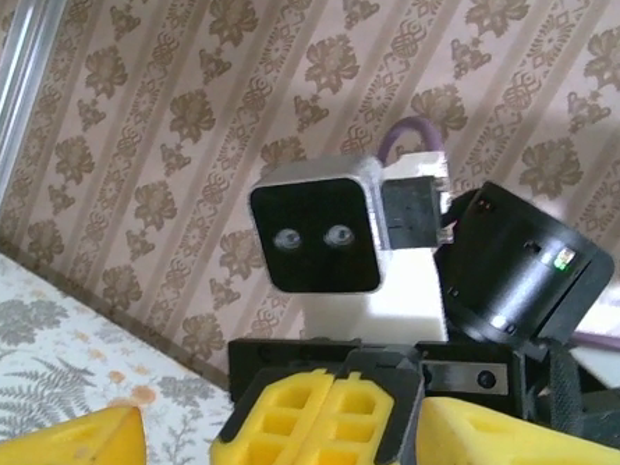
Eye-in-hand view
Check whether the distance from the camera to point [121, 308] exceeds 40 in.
nope
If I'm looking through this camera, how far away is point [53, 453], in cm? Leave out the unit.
7.1
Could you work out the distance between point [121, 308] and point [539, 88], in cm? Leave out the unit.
62.2
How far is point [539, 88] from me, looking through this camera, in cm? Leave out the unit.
62.9
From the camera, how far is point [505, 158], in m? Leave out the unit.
0.648
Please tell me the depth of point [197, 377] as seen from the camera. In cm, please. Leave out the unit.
69.9
